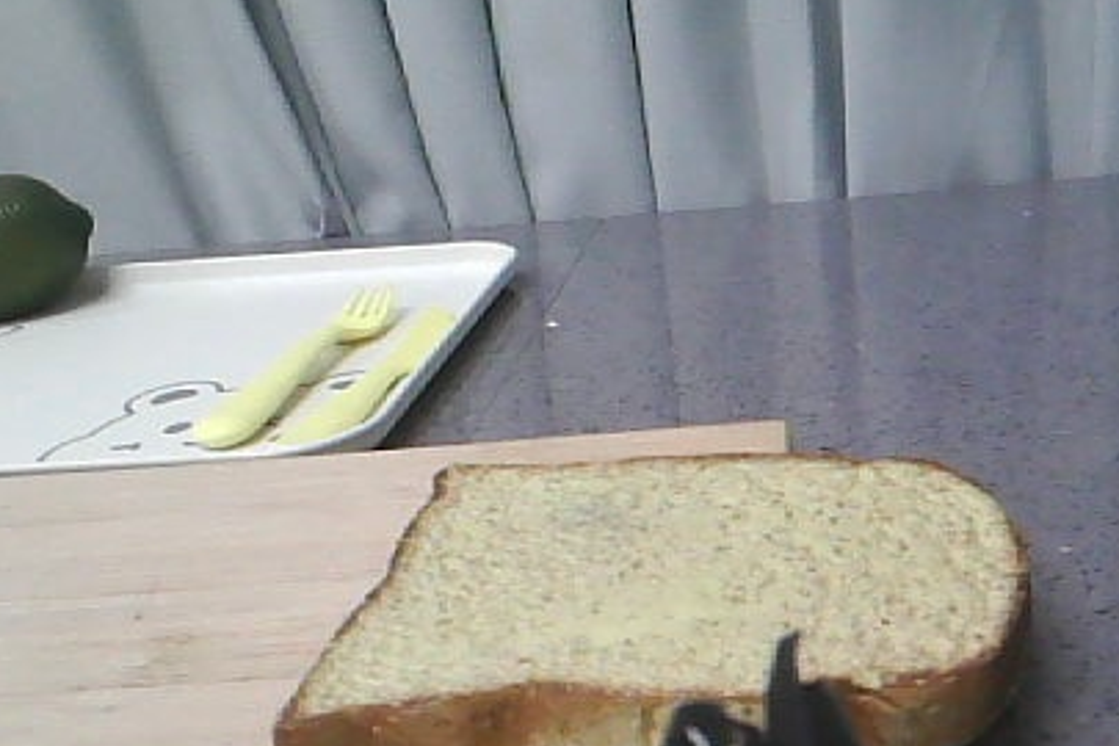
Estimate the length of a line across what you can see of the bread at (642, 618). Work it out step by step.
Actual size ~ 14.0 cm
Opposite edges: (333, 639), (1028, 592)
Size in pixels = sqrt((1028 - 333)**2 + (639 - 592)**2) = 697 px
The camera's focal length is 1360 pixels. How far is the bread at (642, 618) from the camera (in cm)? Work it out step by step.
Depth = focal length * actual size / size in pixels = 1360 * 14.0 / 697 = 27.3 cm
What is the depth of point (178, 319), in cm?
63.4
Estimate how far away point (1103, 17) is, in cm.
70.1
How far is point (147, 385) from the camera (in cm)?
54.3
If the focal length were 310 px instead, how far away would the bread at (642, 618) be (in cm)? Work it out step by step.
Depth = focal length * actual size / size in pixels = 310 * 14.0 / 697 = 6.2 cm
